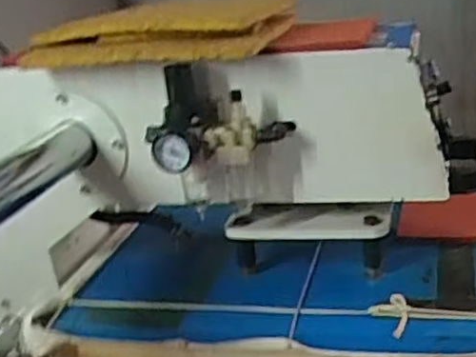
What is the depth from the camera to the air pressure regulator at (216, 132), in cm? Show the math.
Edge pixels: (146, 131), (296, 130)
True span across the view ≈ 15.4 cm
Apparent span = √((296 - 146)² + (131 - 130)²) = 150 px
Focal length ≈ 660 px
Distance = focal length · true span / apparent span = 660 · 15.4 / 150 = 67.8 cm
